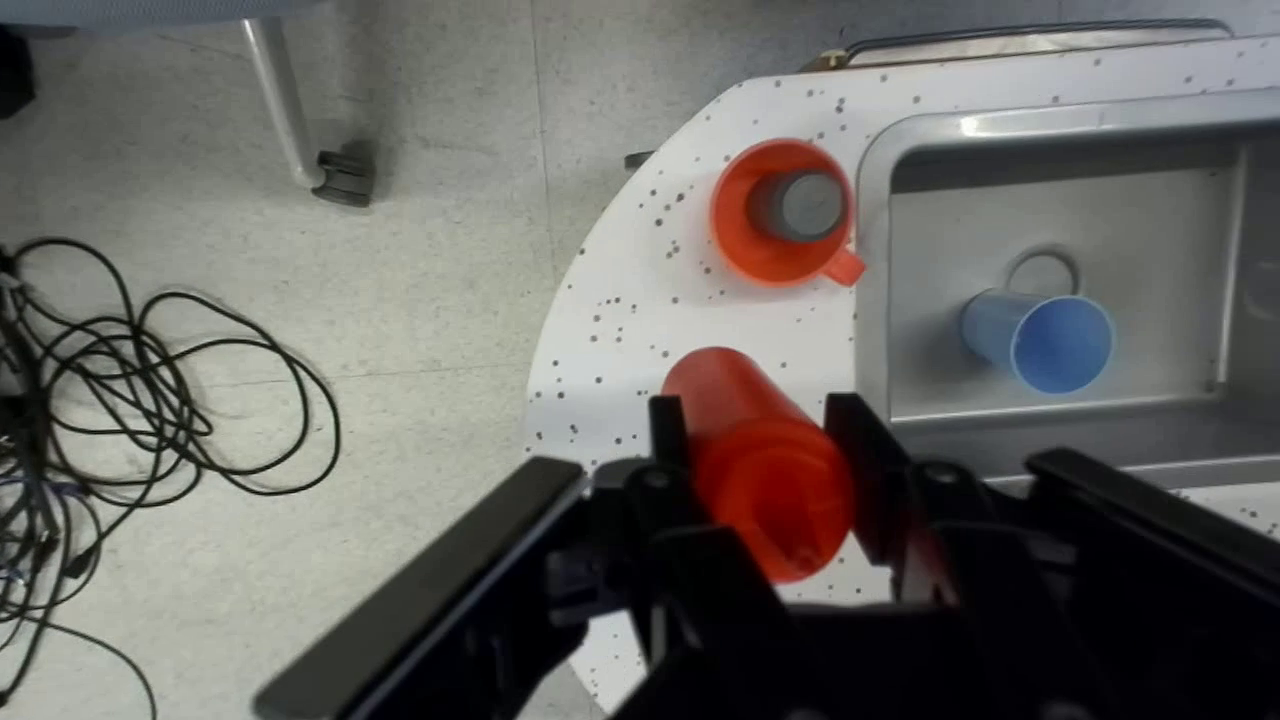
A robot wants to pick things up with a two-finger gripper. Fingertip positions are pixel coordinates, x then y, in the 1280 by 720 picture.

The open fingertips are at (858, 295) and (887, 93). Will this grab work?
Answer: No

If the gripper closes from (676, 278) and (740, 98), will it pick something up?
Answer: No

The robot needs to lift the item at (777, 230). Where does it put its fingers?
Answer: [[778, 308], [793, 114]]

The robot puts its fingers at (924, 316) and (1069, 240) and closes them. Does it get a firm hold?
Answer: No

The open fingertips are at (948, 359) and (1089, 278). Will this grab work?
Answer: Yes

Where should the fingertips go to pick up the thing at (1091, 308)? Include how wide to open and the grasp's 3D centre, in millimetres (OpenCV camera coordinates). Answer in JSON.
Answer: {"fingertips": [[1002, 398], [1055, 269]], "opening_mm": 69, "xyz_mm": [198, -13, 373]}

